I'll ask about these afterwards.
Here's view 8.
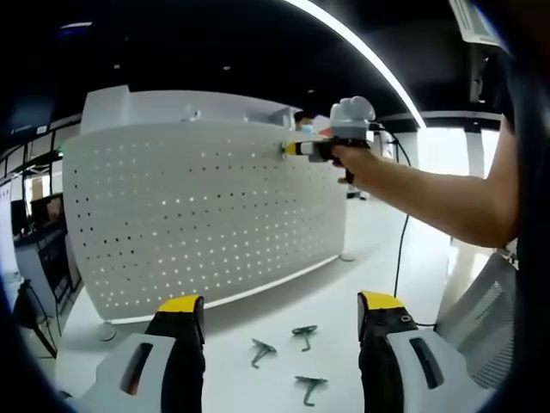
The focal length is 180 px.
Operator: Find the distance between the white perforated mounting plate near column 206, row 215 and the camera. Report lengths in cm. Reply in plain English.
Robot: The distance from the camera to the white perforated mounting plate near column 206, row 215 is 31.8 cm.
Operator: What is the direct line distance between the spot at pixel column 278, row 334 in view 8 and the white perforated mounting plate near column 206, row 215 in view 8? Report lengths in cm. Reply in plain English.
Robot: In the real scene, the spot at pixel column 278, row 334 in view 8 and the white perforated mounting plate near column 206, row 215 in view 8 are separated by 25.0 cm, point to point.
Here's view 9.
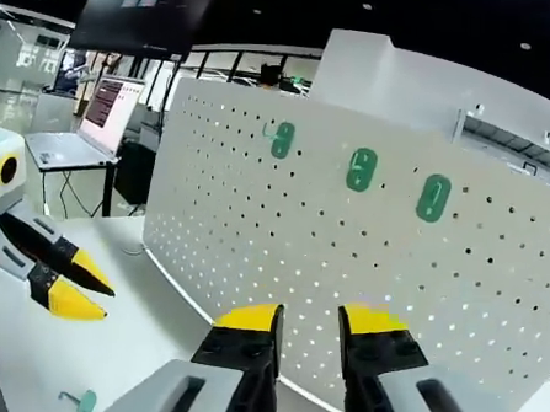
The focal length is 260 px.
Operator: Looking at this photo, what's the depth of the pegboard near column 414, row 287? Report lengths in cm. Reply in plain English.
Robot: The z-distance from the camera to the pegboard near column 414, row 287 is 22.0 cm.
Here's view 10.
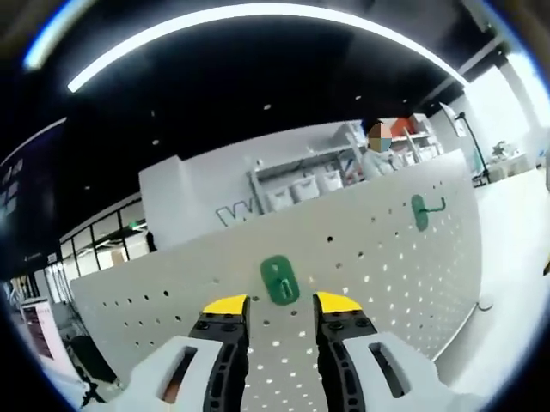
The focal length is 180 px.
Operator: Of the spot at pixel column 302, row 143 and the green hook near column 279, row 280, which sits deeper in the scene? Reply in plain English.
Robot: Measured from the camera, the farther of the spot at pixel column 302, row 143 and the green hook near column 279, row 280 is the spot at pixel column 302, row 143.
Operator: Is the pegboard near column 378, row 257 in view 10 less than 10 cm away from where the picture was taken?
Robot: no
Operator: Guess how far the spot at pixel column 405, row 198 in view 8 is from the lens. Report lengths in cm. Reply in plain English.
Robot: Seen from the camera, the spot at pixel column 405, row 198 in view 8 lies at a depth of 22.3 cm.
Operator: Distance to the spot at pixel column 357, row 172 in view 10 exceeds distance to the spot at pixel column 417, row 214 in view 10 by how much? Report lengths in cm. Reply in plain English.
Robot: The difference in camera distance, the spot at pixel column 357, row 172 in view 10 minus the spot at pixel column 417, row 214 in view 10, is 248.2 cm.
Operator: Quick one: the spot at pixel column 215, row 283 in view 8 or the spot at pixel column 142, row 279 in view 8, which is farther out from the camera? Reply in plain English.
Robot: Of the spot at pixel column 142, row 279 in view 8 and the spot at pixel column 215, row 283 in view 8, the one with the larger depth is the spot at pixel column 215, row 283 in view 8.
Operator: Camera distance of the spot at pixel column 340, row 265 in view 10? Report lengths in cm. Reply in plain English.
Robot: Seen from the camera, the spot at pixel column 340, row 265 in view 10 lies at a depth of 15.2 cm.
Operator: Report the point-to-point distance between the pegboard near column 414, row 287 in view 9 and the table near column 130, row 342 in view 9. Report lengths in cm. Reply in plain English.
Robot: The table near column 130, row 342 in view 9 lies at a distance from the pegboard near column 414, row 287 in view 9 of about 36.8 cm.
